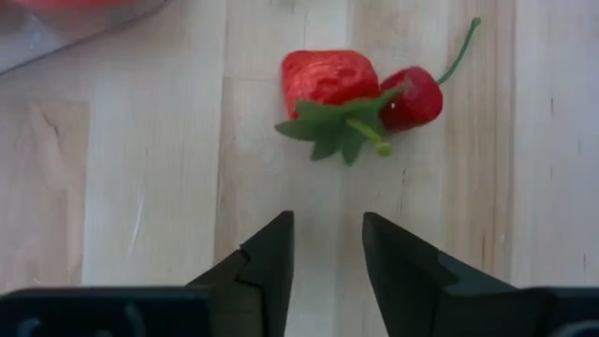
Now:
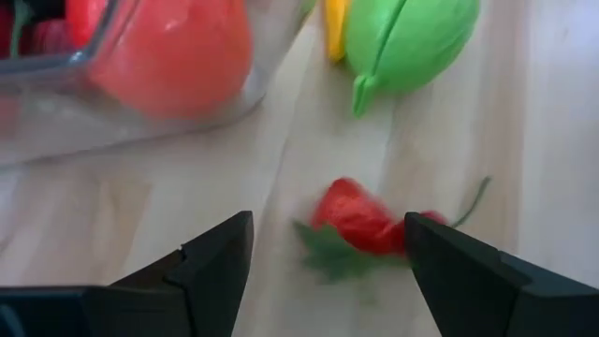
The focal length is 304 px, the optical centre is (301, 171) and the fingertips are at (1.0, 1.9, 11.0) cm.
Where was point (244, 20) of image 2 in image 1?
out of view
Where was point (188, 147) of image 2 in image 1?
[117, 47]
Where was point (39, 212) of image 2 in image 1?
out of view
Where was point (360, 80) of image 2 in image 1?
out of view
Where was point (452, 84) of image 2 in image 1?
out of view
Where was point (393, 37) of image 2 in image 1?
out of view
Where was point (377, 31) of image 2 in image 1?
out of view
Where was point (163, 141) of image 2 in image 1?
[86, 47]
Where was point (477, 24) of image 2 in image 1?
out of view
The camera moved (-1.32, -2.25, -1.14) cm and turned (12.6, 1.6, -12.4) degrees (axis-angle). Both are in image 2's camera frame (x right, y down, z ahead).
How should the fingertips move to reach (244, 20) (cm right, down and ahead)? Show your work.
Match in image 1: out of view, so can't triangulate
Depth ≈ 10.0 cm
Right of the camera = (x - centre x) × depth / focal length = (244 - 301) × 10.0 / 304 = -1.9 cm
Down from the camera = (y - centre y) × depth / focal length = (20 - 171) × 10.0 / 304 = -5.0 cm
Offset = (right, down, depth) - fingertips = (-1.9, -5.0, 10.0) - (1.0, 1.9, 11.0) = (-2.9, -6.9, -1.0) cm
Is that point where the fingertips would close? no
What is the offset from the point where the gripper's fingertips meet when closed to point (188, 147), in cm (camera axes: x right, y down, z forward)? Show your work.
Match in image 1: (117, 47)
Lens distortion: small
Without the rotation = (117, 47) rotated by (-12.6, -1.6, 12.4) degrees = (142, 83)
Shift in y = 83 - 147 = -64 px
Pixels from centre = 83 - 171 = -88 px
Depth = (focal length × move down - pixels from centre × move ahead) / shift = (304 × (-2.25) - (-88) × (-1.14)) / (-64) = (-684 - 100.32) / (-64) = -784.32 / (-64) = 12.3 cm
Right of the camera = (x - centre x) × depth / focal length = (188 - 301) × 12.3 / 304 = -4.6 cm
Down from the camera = (y - centre y) × depth / focal length = (147 - 171) × 12.3 / 304 = -1.0 cm
Offset = (right, down, depth) - fingertips = (-4.6, -1.0, 12.3) - (1.0, 1.9, 11.0) = (-5.6, -2.9, 1.3) cm
Is that point where the fingertips would close? no
